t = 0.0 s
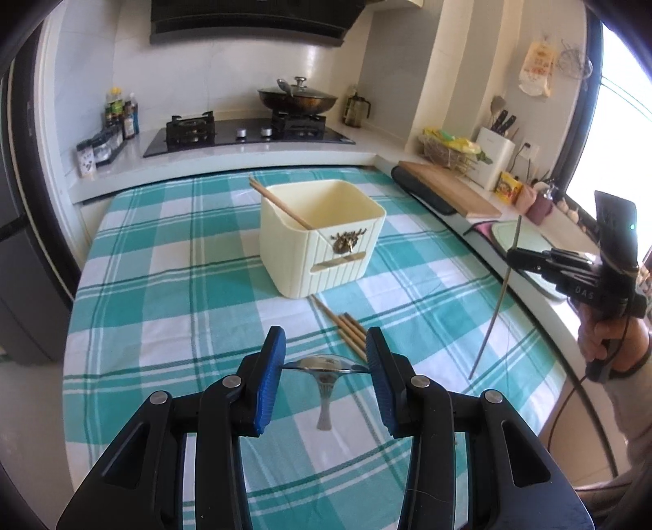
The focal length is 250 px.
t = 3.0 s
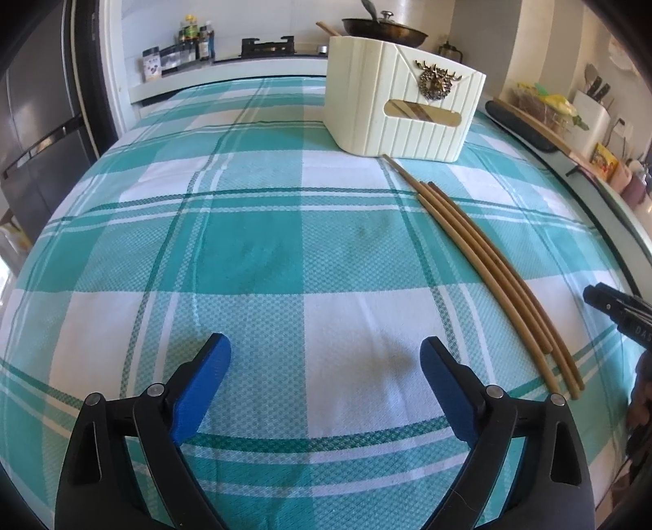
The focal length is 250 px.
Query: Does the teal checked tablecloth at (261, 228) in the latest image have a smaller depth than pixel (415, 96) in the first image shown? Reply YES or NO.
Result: YES
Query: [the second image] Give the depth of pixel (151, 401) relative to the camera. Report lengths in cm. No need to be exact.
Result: 6 centimeters
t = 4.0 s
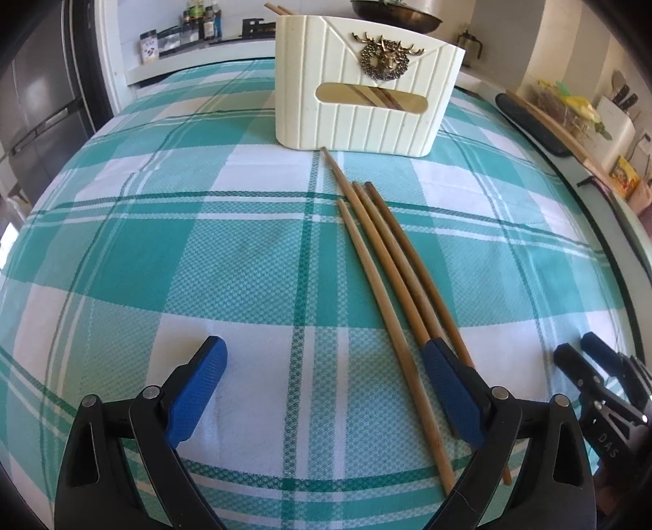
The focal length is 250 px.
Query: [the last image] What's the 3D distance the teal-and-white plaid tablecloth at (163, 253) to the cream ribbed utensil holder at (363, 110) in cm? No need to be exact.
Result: 19 centimeters
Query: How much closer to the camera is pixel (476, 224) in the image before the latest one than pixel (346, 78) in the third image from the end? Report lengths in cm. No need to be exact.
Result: 89 centimeters
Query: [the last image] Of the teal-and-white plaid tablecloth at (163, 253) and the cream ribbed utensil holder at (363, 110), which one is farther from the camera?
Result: the cream ribbed utensil holder
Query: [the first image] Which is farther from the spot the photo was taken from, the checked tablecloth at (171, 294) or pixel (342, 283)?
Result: pixel (342, 283)
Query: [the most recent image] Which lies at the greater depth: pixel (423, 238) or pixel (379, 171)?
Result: pixel (379, 171)
